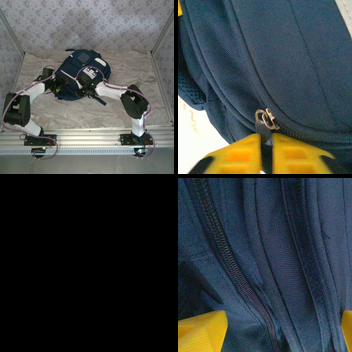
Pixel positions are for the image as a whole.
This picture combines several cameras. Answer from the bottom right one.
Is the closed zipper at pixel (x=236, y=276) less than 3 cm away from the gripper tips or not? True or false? False.
